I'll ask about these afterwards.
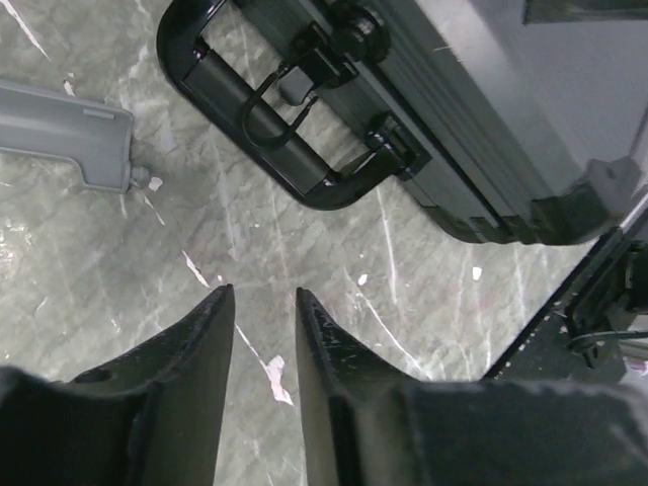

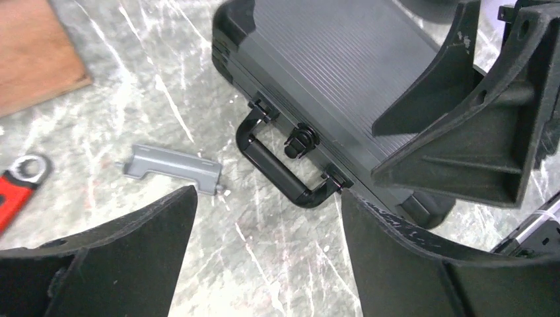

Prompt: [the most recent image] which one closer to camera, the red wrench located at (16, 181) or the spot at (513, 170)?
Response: the spot at (513, 170)

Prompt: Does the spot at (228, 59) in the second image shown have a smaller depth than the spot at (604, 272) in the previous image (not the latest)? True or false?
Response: true

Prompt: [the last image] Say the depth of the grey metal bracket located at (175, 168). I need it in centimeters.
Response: about 33.3 cm

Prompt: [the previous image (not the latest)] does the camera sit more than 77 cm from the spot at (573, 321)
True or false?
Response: false

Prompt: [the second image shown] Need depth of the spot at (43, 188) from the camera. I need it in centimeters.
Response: about 30.4 cm

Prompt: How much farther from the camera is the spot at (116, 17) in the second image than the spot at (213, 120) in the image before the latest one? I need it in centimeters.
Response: 15.0 cm

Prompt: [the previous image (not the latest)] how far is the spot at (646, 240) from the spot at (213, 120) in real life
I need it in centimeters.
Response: about 43.7 cm

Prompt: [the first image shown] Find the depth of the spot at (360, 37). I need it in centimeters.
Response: about 19.6 cm

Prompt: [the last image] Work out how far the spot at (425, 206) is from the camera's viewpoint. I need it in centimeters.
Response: about 29.0 cm

